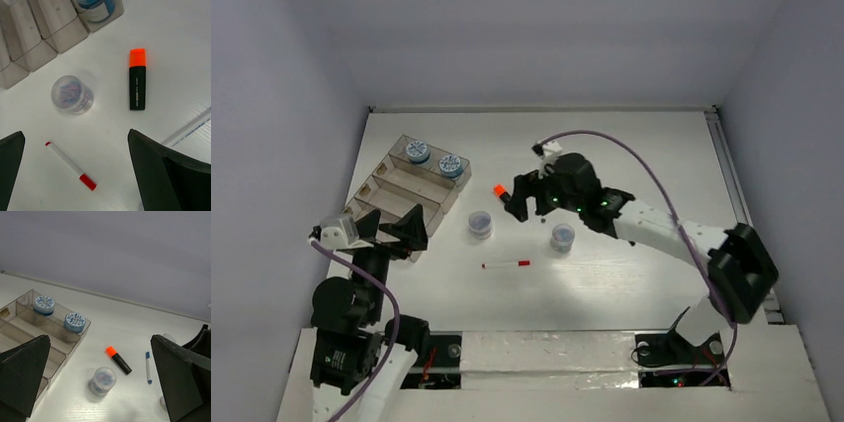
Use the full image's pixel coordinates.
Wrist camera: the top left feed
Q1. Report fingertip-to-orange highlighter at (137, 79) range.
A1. It's 18.2 cm.

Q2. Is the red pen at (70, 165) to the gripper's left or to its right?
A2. Hmm, left.

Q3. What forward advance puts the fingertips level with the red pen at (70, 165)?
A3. 5.2 cm.

